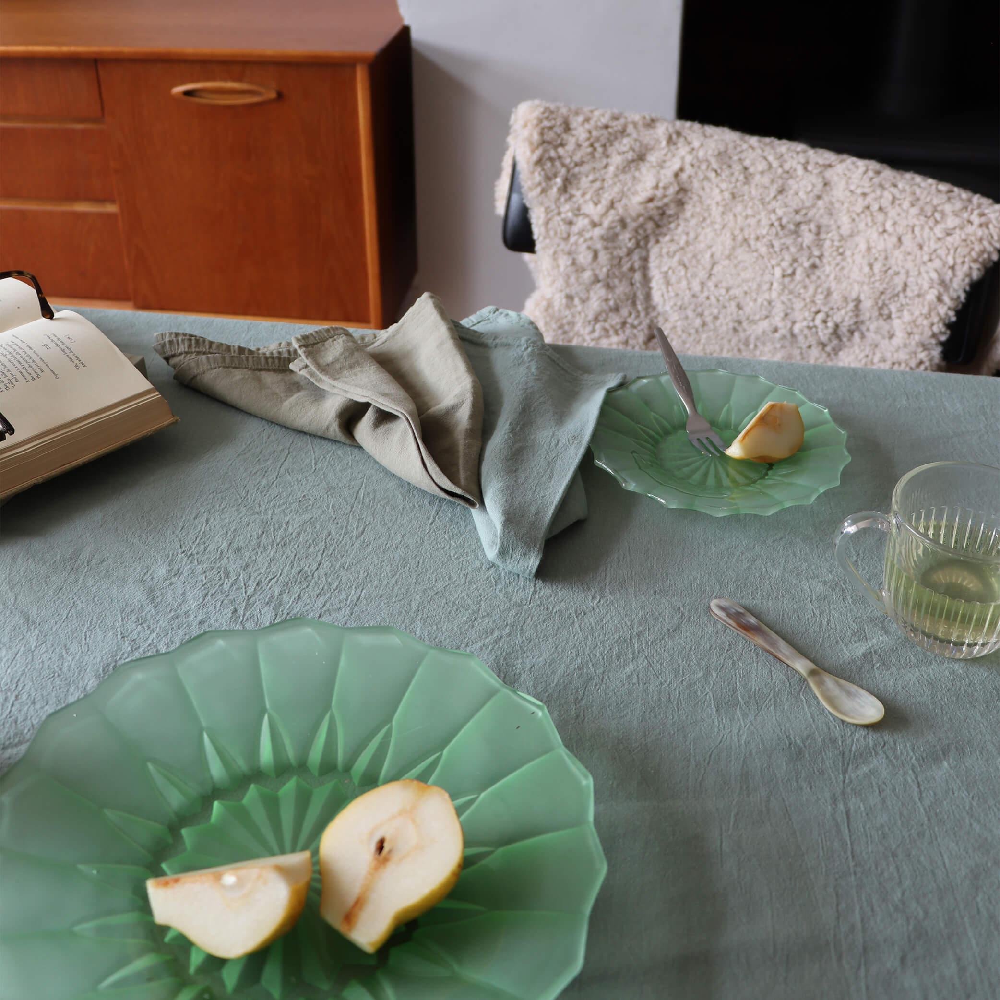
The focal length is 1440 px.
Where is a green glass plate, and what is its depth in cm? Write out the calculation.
Position in the image: (698, 476)
Edge pixels: (594, 430), (846, 462)
Apparent size = √((846 - 594)² + (462 - 430)²) = 254 px
Physical size ≈ 16.6 cm
Distance = focal length × physical size / apparent size = 1440 × 16.6 / 254 = 94.1 cm
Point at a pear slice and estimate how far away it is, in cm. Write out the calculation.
Position in the image: (389, 860)
Edge pixels: (339, 930), (439, 788)
Apparent size = √((439 - 339)² + (930 - 788)²) = 174 px
Physical size ≈ 8.0 cm
Distance = focal length × physical size / apparent size = 1440 × 8.0 / 174 = 66.2 cm
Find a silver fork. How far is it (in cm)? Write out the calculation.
Position in the image: (687, 399)
Edge pixels: (655, 326), (713, 457)
Apparent size = √((713 - 655)² + (457 - 326)²) = 143 px
Physical size ≈ 9.6 cm
Distance = focal length × physical size / apparent size = 1440 × 9.6 / 143 = 96.7 cm
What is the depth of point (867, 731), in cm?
75.4
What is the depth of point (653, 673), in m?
0.79
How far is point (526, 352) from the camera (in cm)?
102.0
